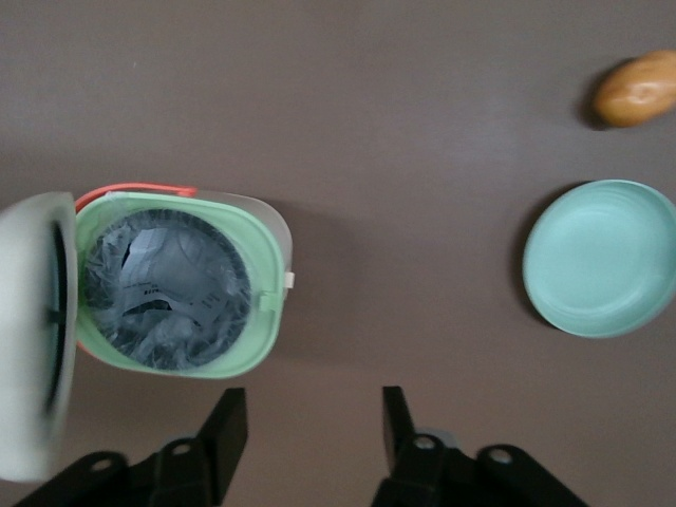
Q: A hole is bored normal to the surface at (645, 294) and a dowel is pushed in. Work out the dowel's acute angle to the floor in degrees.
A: 70 deg
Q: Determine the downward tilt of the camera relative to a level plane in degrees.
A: 78 deg
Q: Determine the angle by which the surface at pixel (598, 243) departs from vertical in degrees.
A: 89 deg
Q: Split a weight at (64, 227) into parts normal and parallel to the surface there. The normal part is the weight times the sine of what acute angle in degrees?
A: 7 deg
